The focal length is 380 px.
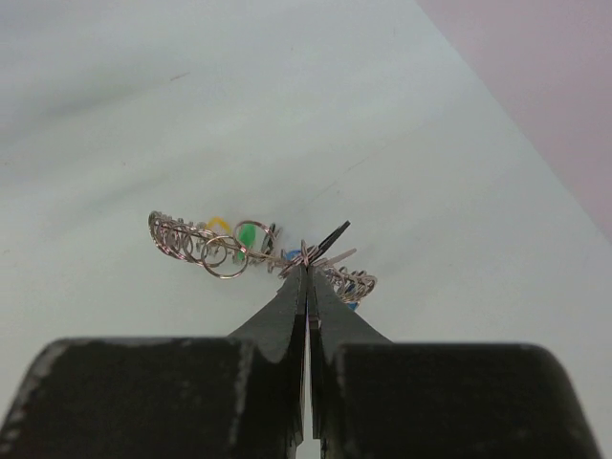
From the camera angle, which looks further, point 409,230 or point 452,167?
point 452,167

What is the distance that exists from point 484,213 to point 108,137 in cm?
44.3

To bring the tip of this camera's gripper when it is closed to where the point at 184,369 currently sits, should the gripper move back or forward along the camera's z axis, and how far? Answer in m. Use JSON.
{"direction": "back", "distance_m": 0.117}

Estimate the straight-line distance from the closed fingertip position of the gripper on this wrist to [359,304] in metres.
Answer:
0.247

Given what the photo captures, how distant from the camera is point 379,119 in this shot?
0.481 meters

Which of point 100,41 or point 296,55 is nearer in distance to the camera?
point 100,41

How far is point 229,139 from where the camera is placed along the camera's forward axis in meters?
0.416

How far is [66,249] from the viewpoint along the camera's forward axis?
335mm

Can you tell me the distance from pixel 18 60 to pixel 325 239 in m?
0.369

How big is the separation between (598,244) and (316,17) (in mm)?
490

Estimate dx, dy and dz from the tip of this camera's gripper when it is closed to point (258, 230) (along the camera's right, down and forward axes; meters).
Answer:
(-0.052, -0.018, 0.238)

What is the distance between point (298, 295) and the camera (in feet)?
0.357

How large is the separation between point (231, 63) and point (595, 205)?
502mm

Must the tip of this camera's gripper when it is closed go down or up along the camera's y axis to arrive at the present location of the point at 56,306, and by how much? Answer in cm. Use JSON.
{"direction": "down", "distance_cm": 4.7}

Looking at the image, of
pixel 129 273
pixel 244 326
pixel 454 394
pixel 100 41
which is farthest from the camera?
pixel 100 41

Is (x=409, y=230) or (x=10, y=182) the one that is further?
(x=409, y=230)

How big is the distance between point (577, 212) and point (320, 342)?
564 mm

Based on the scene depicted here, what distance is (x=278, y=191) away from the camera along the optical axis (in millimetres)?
410

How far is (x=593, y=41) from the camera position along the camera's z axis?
1.341 feet

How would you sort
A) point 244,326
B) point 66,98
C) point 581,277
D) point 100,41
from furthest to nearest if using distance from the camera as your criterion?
1. point 581,277
2. point 100,41
3. point 66,98
4. point 244,326

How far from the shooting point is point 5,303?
1.012 feet

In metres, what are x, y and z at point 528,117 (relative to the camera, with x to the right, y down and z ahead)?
(0.297, -0.156, 0.505)

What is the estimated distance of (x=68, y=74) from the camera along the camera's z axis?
393 mm

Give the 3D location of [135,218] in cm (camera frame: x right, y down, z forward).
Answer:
(-17.0, -1.3, 36.0)

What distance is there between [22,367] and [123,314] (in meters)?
0.082

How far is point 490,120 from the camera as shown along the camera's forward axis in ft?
1.727

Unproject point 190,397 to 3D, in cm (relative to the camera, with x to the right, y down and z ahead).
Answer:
(-1.0, 1.4, 3.1)
